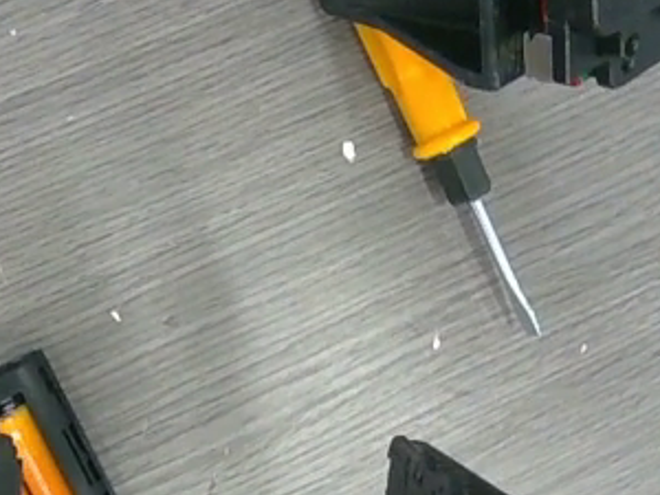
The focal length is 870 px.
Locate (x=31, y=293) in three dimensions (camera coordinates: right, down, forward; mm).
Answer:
(-79, 12, 223)

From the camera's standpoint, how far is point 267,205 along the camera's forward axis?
0.244 meters

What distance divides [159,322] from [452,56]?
10.2 cm

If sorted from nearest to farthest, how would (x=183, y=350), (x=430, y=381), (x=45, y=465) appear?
(x=45, y=465), (x=183, y=350), (x=430, y=381)

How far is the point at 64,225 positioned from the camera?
226 millimetres

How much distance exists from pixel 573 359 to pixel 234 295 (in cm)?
10.9

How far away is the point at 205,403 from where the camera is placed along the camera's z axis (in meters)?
0.238

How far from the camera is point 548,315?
0.895 ft

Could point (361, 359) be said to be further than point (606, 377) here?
No

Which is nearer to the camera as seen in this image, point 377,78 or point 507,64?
point 507,64

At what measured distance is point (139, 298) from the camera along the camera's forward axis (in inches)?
9.15

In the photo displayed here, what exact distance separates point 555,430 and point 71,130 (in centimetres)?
17.0

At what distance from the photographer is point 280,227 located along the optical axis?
0.806 ft

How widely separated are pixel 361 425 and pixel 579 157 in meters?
0.104

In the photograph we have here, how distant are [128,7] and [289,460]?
0.132 m

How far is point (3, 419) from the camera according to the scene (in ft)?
0.690

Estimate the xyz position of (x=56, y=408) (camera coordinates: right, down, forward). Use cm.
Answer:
(-7.1, 4.2, 21.6)

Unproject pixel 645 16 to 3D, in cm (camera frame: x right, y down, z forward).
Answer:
(5.6, -4.1, 17.0)

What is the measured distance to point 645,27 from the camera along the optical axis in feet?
0.562

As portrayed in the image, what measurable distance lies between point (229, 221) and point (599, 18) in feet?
0.383

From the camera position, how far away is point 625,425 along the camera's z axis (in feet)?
0.924

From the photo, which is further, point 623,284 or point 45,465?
point 623,284

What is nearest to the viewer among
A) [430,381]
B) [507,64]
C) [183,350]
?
[507,64]
